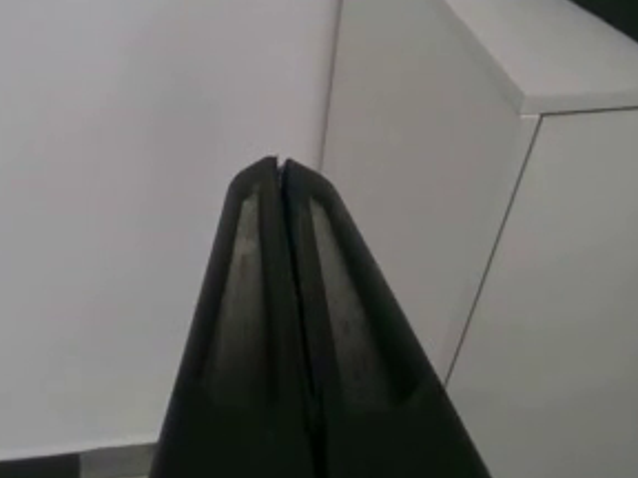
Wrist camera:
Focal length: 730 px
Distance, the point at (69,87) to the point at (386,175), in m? 0.257 m
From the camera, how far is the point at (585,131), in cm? 35.1 cm
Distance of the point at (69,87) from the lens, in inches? 21.7 in
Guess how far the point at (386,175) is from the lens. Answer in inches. 20.3 in
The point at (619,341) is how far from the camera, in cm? 48.2 cm
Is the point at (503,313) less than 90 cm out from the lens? Yes
